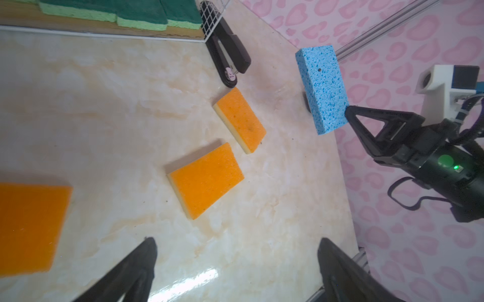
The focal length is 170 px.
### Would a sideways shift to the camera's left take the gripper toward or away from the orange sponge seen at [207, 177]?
Toward

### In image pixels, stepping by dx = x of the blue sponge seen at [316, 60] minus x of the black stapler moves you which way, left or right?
Right

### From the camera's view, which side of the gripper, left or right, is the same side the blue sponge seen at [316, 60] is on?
Right

